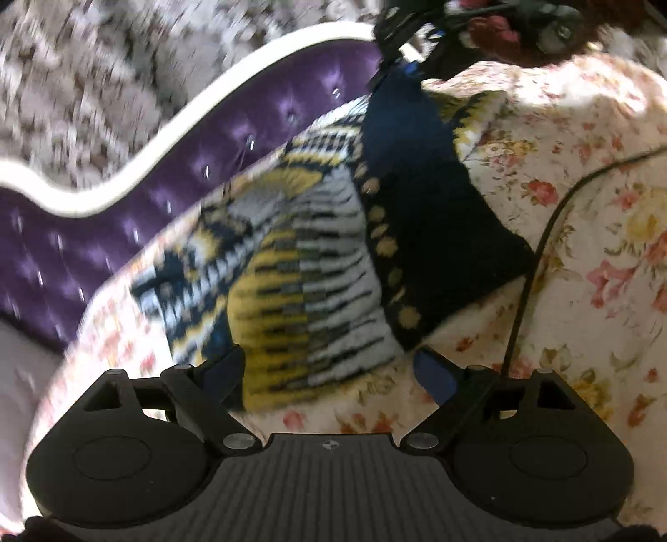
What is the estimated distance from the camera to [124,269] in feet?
1.681

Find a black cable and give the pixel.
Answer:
(539, 250)

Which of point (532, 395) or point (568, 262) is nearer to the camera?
point (532, 395)

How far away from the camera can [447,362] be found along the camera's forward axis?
0.357 feet

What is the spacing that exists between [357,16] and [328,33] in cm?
9.0

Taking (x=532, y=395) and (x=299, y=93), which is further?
(x=299, y=93)

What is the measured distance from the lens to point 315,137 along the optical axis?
0.388 metres

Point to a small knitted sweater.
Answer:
(316, 249)

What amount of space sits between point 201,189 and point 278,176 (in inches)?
9.22

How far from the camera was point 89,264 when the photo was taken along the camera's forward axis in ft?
1.597

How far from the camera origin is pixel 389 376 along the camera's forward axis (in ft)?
0.468

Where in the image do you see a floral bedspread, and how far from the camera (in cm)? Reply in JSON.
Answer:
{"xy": [584, 217], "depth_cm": 13.2}

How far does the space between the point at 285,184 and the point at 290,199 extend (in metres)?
0.044

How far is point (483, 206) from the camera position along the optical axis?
160 mm

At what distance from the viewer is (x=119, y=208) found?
48.8 centimetres

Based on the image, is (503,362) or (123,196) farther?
(123,196)

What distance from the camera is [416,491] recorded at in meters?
0.045

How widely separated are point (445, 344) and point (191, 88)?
0.593m

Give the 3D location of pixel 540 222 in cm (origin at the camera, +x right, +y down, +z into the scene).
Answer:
(12.1, -3.2, 14.6)

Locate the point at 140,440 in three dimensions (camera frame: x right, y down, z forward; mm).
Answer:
(-43, 36, 53)
